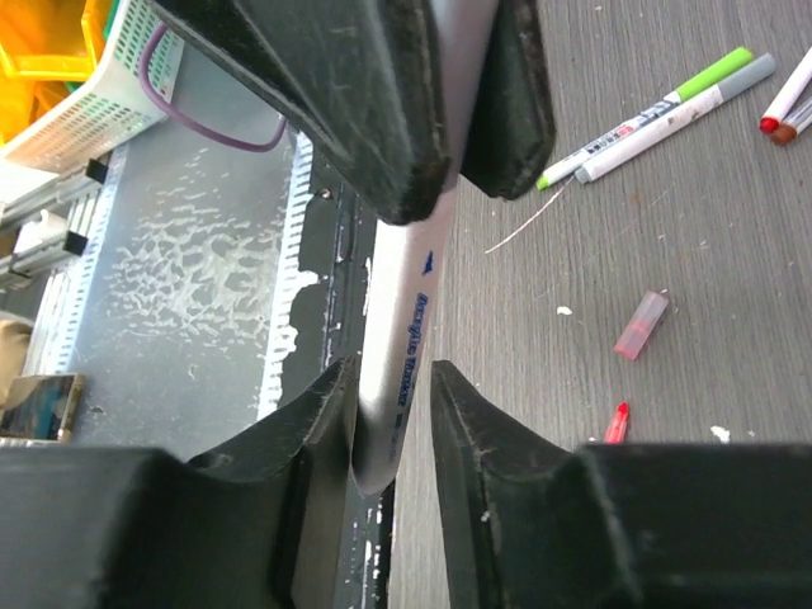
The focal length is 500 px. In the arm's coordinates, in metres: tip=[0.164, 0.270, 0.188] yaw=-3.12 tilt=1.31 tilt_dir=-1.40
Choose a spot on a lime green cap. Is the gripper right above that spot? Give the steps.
Lime green cap: pixel (740, 57)
Going straight down, the gripper lands at: (538, 443)
Offset right in the image ≈ 0.149 m
Offset up in the image ≈ 0.210 m
Image right, in the arm's axes = (cos(yaw), sin(yaw)) = (cos(-3.12), sin(-3.12)) = (-1.000, -0.022)
Image up, in the arm's axes = (-sin(yaw), cos(yaw)) = (0.022, -1.000)
Move = offset right × image right + offset up × image up = 0.149 × (-1.000, -0.022) + 0.210 × (0.022, -1.000) = (-0.144, -0.213) m
Target = tip + move = (0.164, 0.270) + (-0.144, -0.213) = (0.020, 0.057) m
Distance to move = √((-0.144)² + (-0.213)²) = 0.257 m
Lined up (within 0.02 m)? 0.257 ≥ 0.02, so no
